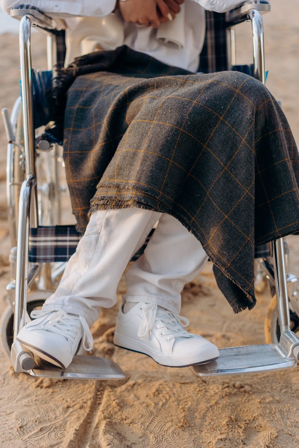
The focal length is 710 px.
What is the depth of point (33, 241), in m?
1.74
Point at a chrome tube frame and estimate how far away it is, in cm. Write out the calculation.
Position in the image: (29, 178)
Endpoints: (15, 337), (29, 14)
Size in the image = sqrt((29 - 15)^2 + (337 - 14)^2) = 323 px
Real size ≈ 77.2 cm
Depth = focal length * real size / size in the image = 710 * 77.2 / 323 = 169.7 cm
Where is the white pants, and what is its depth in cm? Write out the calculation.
Position in the image: (115, 255)
Endpoints: (45, 301), (197, 241)
Size in the image = sqrt((197 - 45)^2 + (301 - 241)^2) = 163 px
Real size ≈ 36.6 cm
Depth = focal length * real size / size in the image = 710 * 36.6 / 163 = 159.4 cm
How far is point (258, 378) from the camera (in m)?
1.80
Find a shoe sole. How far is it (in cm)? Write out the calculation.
Position in the image: (166, 365)
Endpoints: (114, 344), (216, 358)
Size in the image = sqrt((216 - 114)^2 + (358 - 344)^2) = 103 px
Real size ≈ 21.9 cm
Depth = focal length * real size / size in the image = 710 * 21.9 / 103 = 151.0 cm
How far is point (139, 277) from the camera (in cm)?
164.5
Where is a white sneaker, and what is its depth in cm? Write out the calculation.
Position in the image: (161, 337)
Endpoints: (116, 319), (217, 357)
Size in the image = sqrt((217 - 116)^2 + (357 - 319)^2) = 108 px
Real size ≈ 23.9 cm
Depth = focal length * real size / size in the image = 710 * 23.9 / 108 = 157.1 cm
